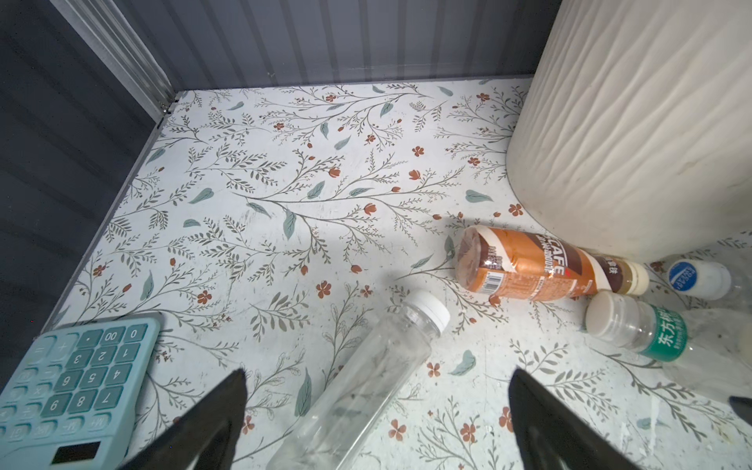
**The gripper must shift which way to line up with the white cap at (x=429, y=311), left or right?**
right

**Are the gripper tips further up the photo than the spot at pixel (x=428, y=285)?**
no

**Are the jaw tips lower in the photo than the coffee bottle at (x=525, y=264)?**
yes

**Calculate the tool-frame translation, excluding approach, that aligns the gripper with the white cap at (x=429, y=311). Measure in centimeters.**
right 4.4 centimeters / down 5.6 centimeters

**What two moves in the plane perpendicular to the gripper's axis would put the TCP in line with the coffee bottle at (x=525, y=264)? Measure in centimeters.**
right 12.4 centimeters / down 3.0 centimeters

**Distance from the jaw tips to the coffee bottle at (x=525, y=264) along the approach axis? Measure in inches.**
4.7 inches

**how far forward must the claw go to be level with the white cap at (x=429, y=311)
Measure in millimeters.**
100 millimeters

